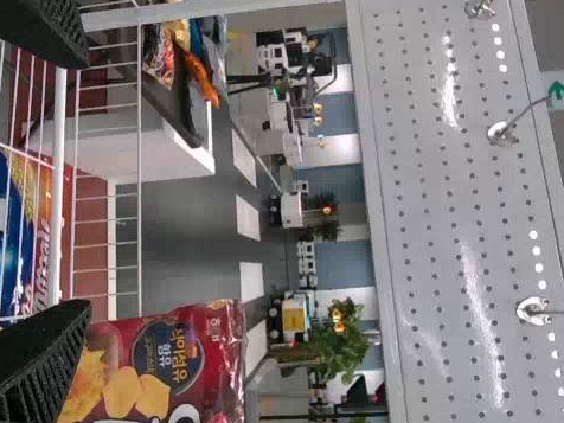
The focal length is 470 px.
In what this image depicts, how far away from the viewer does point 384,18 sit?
0.507 meters

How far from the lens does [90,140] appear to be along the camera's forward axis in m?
1.978

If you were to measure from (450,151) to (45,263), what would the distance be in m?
0.455

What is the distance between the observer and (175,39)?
4.907 feet

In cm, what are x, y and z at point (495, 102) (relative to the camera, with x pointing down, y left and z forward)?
(-11.3, -22.1, 47.8)

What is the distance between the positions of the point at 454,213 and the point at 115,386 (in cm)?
35.2

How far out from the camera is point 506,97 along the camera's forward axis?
1.566 ft

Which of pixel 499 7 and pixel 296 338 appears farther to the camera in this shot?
pixel 296 338

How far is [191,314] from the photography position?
468 mm

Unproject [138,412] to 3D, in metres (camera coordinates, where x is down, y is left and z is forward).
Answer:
(0.173, 0.124, 0.408)

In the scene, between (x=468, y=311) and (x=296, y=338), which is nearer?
(x=468, y=311)

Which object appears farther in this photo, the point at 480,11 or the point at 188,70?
the point at 188,70

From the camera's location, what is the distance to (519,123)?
1.553ft

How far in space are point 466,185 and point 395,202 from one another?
7.2 centimetres

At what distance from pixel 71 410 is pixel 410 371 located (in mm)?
301

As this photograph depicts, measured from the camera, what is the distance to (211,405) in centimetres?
44.5

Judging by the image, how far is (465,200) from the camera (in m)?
0.468

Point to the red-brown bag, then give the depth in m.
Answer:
[158, 375], 0.423 m
